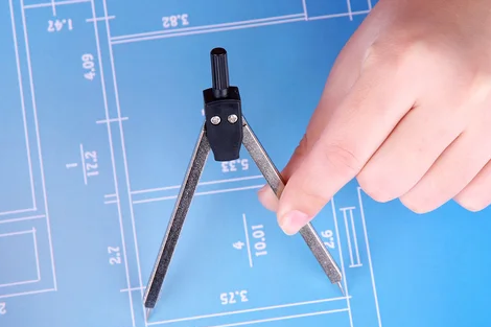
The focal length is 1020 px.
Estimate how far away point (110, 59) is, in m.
0.51
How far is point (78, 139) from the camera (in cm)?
50.5
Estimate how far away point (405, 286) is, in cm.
50.2
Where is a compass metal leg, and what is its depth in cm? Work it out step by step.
Position in the image: (178, 219)
Edges: (148, 311), (205, 132)
Size in the image = sqrt((205 - 148)^2 + (311 - 132)^2) = 188 px
True size ≈ 8.5 cm
Depth = focal length * true size / size in the image = 1020 * 8.5 / 188 = 46.1 cm
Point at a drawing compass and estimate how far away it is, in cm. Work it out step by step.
Position in the image: (226, 148)
Edges: (148, 313), (226, 52)
Size in the image = sqrt((226 - 148)^2 + (313 - 52)^2) = 272 px
True size ≈ 11.5 cm
Depth = focal length * true size / size in the image = 1020 * 11.5 / 272 = 43.1 cm
